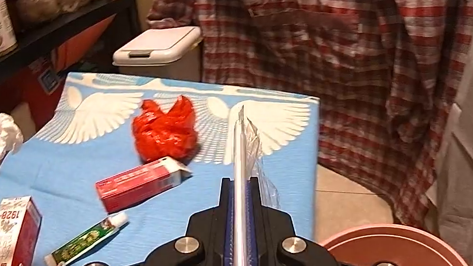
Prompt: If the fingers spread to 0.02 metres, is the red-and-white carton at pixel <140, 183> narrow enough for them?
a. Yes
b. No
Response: b. No

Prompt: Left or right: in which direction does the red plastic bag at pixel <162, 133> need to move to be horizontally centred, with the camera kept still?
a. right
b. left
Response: a. right

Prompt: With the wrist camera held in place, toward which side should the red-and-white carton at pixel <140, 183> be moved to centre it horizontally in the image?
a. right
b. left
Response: a. right

